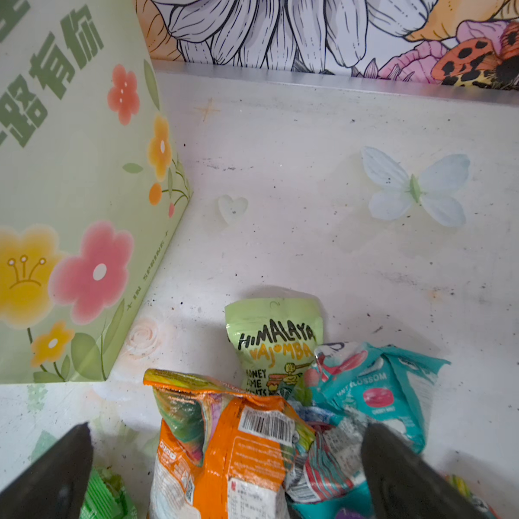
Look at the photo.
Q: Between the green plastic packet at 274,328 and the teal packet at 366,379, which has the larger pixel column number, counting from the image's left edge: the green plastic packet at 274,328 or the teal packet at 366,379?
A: The teal packet.
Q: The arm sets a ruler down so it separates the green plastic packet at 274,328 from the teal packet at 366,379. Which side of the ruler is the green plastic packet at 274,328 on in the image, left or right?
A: Left.
